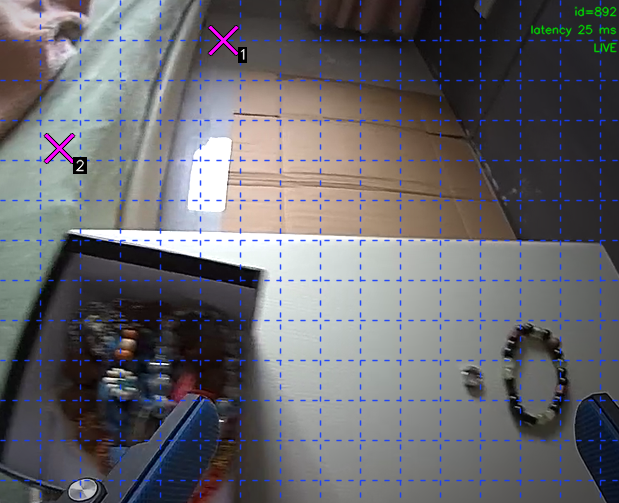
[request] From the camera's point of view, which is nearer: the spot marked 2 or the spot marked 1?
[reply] the spot marked 2
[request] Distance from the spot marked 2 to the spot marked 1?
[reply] 48.0 in
